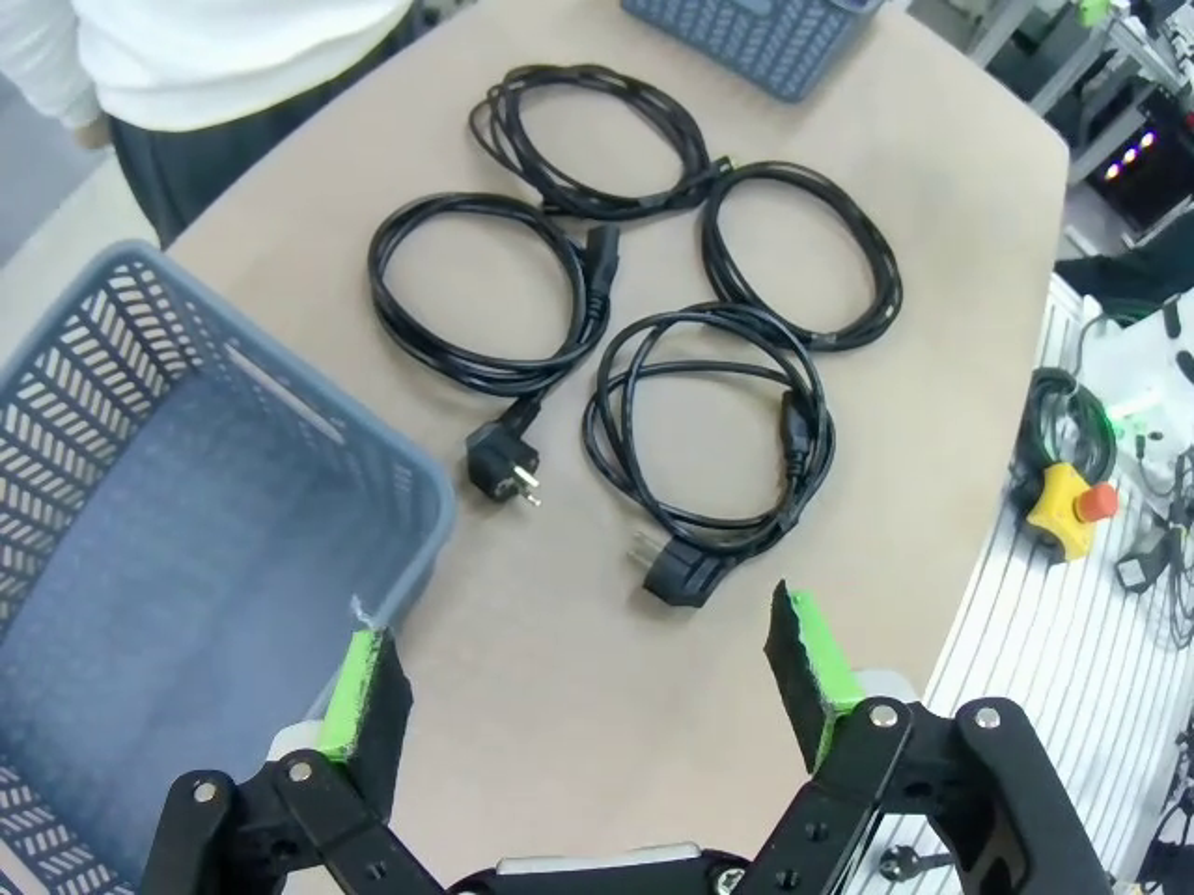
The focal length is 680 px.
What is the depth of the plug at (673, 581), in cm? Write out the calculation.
Real span ≈ 3.5 cm
Opposite edges: (666, 603), (687, 543)
Apparent span = √((687 − 666)² + (603 − 543)²) = 64 px
Depth = focal length × real span ÷ apparent span = 680 × 3.5 ÷ 64 = 37.2 cm
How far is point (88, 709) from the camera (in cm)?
29.4
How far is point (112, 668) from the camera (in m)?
0.305
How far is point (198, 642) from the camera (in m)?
0.323
